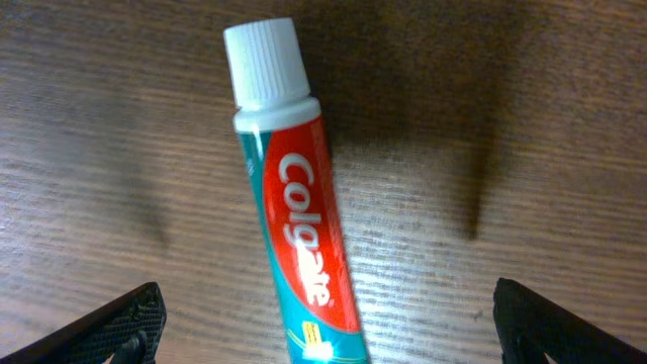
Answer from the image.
Determine whether the gripper is lined up with the toothpaste tube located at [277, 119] to a tolerance of 3 cm. -> nope
